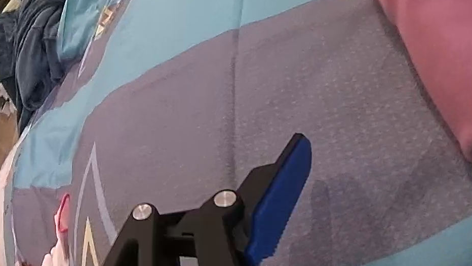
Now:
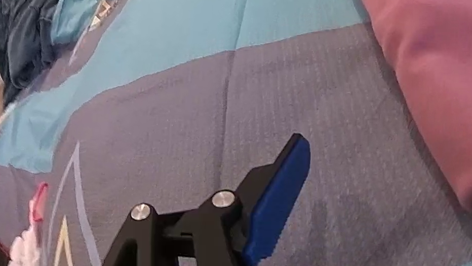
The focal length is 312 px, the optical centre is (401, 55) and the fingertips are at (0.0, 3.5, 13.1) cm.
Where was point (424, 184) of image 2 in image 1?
[434, 133]
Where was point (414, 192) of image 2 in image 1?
[425, 141]
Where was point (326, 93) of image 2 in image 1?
[331, 55]
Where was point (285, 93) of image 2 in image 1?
[291, 61]
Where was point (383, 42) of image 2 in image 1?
[383, 1]
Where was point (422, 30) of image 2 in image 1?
out of view
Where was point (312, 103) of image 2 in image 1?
[318, 67]
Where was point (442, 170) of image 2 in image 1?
[448, 123]
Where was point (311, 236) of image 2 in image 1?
[326, 196]
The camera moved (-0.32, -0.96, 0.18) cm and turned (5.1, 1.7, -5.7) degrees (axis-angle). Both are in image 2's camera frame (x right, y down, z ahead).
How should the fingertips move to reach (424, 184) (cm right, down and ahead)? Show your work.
Same point in image 1: (434, 133)
Lens distortion: too large to triangulate
Depth by eye ~ 12.9 cm
Right of the camera ~ 1.0 cm
Down from the camera ~ 5.7 cm
Offset = (right, down, depth) - fingertips = (1.0, 5.7, 12.9) - (0.0, 3.5, 13.1) = (1.0, 2.2, -0.2) cm
If I closed now, would that point be between the fingertips? no
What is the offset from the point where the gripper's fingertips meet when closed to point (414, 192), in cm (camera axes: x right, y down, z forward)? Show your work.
Same point in image 1: (425, 141)
Lens distortion: too large to triangulate
Depth by eye ~ 12.6 cm
Right of the camera ~ 0.5 cm
Down from the camera ~ 5.9 cm
Offset = (right, down, depth) - fingertips = (0.5, 5.9, 12.6) - (0.0, 3.5, 13.1) = (0.5, 2.4, -0.5) cm
If I closed now, would that point be between the fingertips? no
